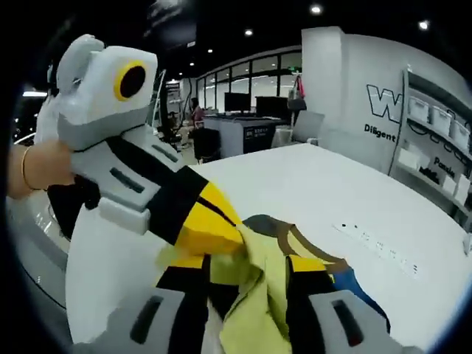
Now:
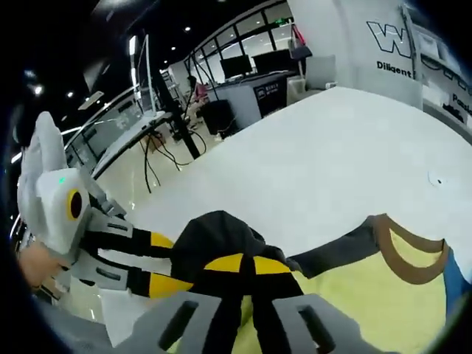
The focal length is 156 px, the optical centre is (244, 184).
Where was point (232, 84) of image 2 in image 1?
[227, 118]
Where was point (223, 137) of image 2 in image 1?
[204, 162]
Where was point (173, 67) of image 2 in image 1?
[185, 81]
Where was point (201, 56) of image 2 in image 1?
[213, 80]
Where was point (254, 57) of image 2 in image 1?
[257, 97]
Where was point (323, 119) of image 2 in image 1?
[265, 168]
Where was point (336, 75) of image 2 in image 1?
[320, 133]
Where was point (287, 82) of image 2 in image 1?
[276, 130]
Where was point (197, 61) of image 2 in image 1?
[207, 84]
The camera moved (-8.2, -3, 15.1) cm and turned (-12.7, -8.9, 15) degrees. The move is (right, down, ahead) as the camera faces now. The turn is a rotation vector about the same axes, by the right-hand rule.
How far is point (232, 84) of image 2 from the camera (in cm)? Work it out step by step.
Same point in image 1: (227, 118)
Lens distortion: too large to triangulate
Depth ≈ 173.6 cm
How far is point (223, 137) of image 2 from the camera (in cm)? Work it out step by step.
Same point in image 1: (204, 162)
Lens distortion: small
With the camera's turn undone = (204, 162) rotated by (12.7, 8.9, -15) degrees = (219, 135)
Parallax in x = 219 − 223 = -4 px, too small to triangulate
Depth ≈ 216.7 cm
